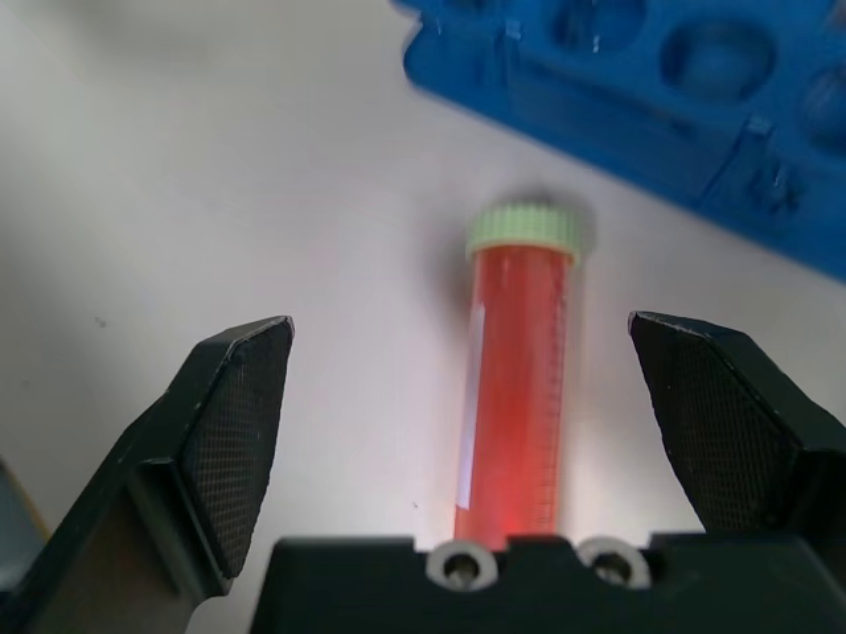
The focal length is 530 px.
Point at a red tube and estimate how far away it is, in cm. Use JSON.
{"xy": [516, 383], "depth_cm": 14.9}
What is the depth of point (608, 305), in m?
0.175
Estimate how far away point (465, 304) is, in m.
0.183
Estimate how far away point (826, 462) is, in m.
0.061
